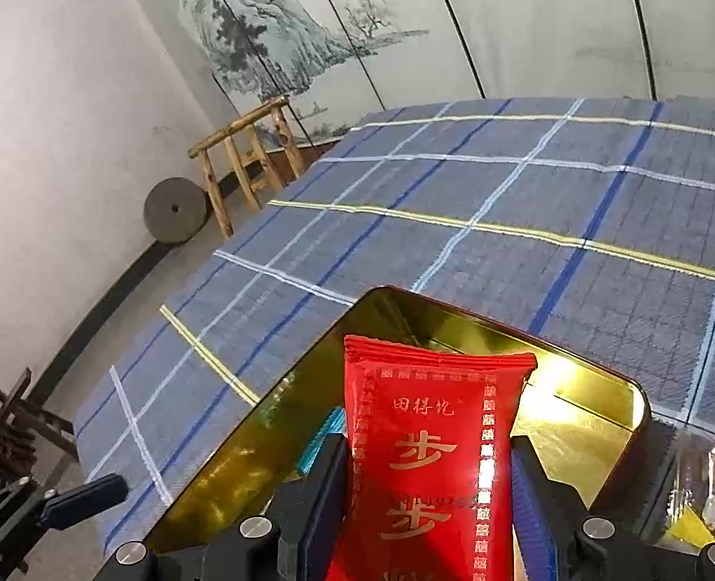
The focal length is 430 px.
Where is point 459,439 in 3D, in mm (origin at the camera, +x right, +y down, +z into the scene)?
(26, 39, 104)

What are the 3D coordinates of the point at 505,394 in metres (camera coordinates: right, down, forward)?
(0.040, 0.028, 0.111)

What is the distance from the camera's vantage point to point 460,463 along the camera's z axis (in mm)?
101

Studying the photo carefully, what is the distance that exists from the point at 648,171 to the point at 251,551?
38.5 centimetres

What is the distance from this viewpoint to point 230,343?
395mm

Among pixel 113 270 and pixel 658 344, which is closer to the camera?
pixel 658 344

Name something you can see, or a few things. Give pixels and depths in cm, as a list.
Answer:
- tray [590, 389]: 17.0 cm
- red snack packet [424, 523]: 9.3 cm

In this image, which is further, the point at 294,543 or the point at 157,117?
the point at 157,117

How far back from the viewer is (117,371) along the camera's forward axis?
19.50 inches

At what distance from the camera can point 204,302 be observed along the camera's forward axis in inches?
19.33

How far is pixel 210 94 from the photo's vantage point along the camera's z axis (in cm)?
284.5

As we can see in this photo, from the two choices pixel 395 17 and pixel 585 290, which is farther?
pixel 395 17

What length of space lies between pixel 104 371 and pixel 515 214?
2561 millimetres

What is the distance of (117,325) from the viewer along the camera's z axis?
8.572ft

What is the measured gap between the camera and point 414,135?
57.3 cm

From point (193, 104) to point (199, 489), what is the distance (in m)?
3.222

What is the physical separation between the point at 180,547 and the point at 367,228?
32.6 centimetres

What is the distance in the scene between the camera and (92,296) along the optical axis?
107.06 inches
